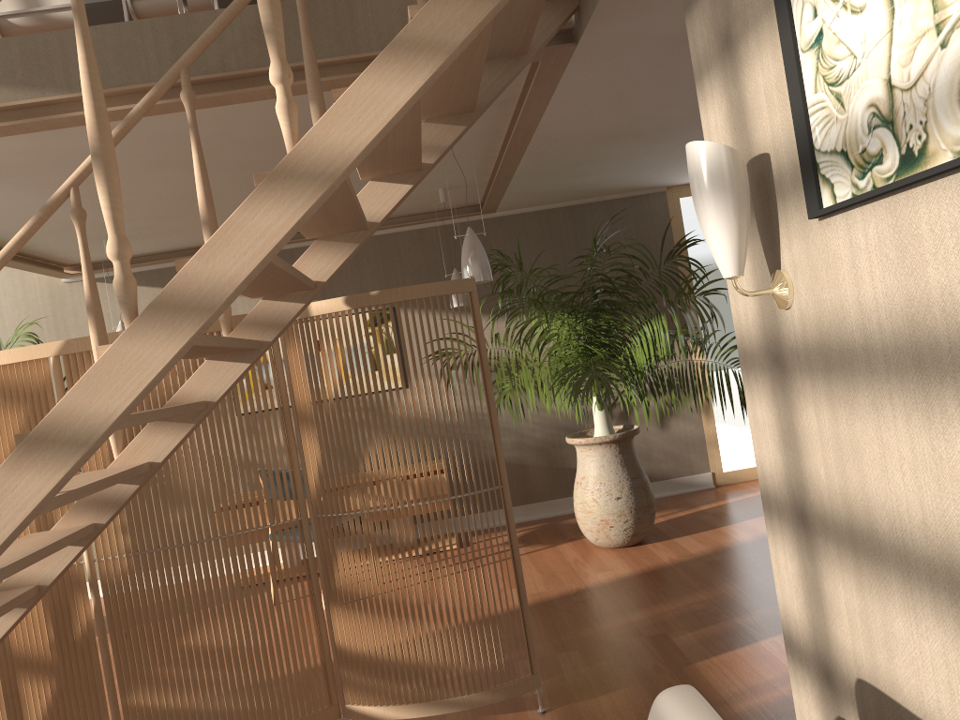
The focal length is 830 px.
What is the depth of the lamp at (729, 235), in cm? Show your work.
Edges: (711, 141), (778, 307)
Real size ~ 35.3 cm
Size in pixels = sqrt((778 - 711)**2 + (307 - 141)**2) = 179 px
Depth = focal length * real size / size in pixels = 830 * 35.3 / 179 = 163.7 cm
